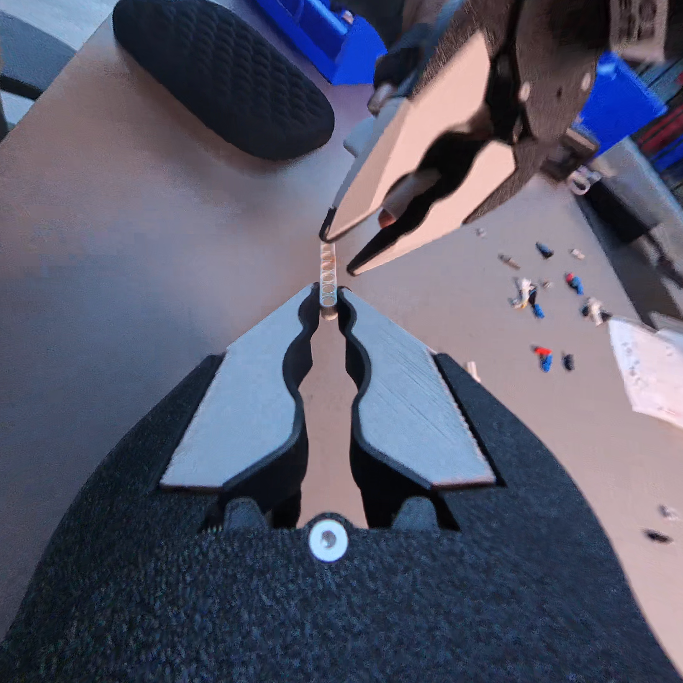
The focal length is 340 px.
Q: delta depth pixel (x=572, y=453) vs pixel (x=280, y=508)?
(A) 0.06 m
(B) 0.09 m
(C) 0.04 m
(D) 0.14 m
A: (B)
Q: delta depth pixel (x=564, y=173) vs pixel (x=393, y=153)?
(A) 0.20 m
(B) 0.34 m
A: (B)
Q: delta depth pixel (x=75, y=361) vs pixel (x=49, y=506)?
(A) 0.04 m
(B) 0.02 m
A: (B)
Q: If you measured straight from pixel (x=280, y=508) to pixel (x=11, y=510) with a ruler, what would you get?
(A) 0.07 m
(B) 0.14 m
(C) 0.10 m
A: (C)
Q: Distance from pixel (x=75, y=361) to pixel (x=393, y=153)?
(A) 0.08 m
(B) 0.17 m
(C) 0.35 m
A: (B)
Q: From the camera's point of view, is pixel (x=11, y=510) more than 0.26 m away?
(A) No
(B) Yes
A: (A)
